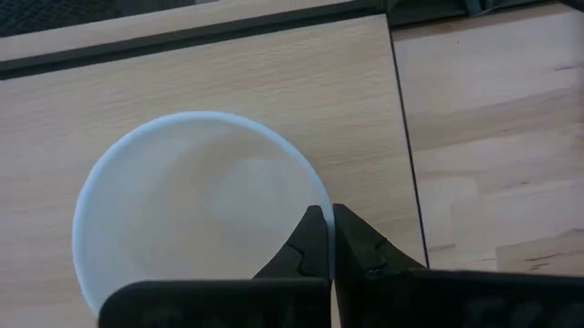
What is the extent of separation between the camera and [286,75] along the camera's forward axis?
185 millimetres

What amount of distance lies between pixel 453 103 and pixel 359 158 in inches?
3.99

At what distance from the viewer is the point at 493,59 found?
0.22m

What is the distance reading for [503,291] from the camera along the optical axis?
0.04 meters

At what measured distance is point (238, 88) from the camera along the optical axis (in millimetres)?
185

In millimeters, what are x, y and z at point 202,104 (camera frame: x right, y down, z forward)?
(-57, -38, 186)

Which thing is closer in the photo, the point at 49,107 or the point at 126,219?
the point at 126,219

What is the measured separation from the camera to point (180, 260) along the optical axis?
115 millimetres

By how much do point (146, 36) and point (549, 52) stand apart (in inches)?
11.64

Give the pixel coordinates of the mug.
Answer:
[201,200]

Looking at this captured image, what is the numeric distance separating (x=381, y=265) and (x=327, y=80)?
5.63 inches

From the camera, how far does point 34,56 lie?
0.20 meters

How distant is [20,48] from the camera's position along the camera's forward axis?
0.658ft

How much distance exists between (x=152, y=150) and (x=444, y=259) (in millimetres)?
224

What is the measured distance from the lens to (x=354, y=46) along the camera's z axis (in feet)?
0.60

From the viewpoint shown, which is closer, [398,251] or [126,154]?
[398,251]

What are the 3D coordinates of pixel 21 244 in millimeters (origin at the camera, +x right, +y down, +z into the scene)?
(-174, 51, 189)

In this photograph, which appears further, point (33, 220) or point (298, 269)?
point (33, 220)
